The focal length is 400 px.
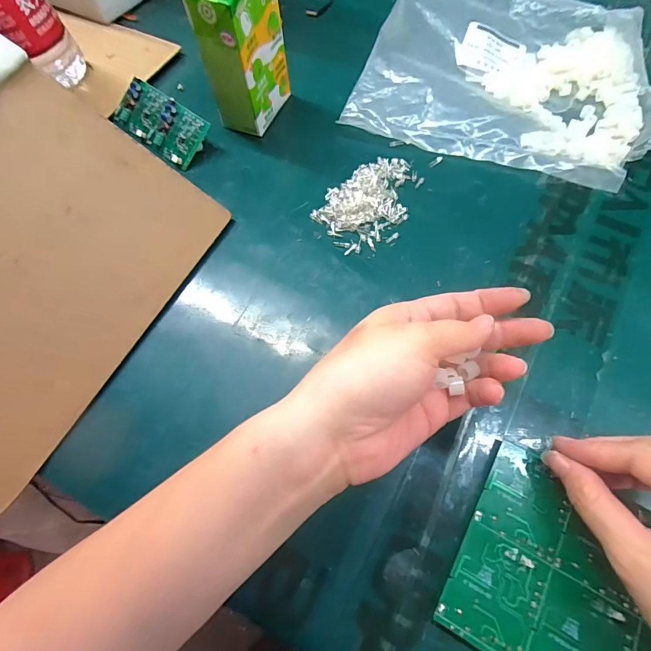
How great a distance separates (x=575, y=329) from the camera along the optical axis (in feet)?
0.921

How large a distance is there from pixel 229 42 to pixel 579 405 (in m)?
0.354

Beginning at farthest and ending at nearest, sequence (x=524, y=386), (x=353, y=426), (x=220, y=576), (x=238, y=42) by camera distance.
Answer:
(x=238, y=42), (x=524, y=386), (x=220, y=576), (x=353, y=426)

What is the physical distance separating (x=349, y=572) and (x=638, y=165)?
38.7 centimetres

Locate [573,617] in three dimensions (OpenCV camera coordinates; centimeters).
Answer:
(13.0, 15.3, 20.8)

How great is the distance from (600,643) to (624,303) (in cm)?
20.9

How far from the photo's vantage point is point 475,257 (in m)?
0.306

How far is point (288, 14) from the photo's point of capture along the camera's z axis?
0.445 meters

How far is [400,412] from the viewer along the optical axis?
0.172 meters

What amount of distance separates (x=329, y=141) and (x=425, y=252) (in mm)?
139

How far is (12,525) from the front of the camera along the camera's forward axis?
0.571m

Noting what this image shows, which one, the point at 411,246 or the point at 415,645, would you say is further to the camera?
the point at 411,246

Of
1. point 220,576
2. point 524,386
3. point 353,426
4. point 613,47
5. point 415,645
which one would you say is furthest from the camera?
point 613,47

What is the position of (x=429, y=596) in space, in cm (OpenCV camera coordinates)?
(5.8, 15.1, 22.2)

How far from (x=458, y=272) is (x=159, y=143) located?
11.41 inches

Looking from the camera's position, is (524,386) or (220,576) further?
(524,386)

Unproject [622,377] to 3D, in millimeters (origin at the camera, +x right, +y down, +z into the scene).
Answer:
(197, 35, 264)

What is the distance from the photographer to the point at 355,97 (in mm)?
363

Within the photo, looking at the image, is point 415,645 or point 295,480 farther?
point 415,645

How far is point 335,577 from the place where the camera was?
0.740 ft

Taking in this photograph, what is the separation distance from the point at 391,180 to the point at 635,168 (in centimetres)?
20.6

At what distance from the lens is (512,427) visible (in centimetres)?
25.5

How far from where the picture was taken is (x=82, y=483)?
9.95 inches
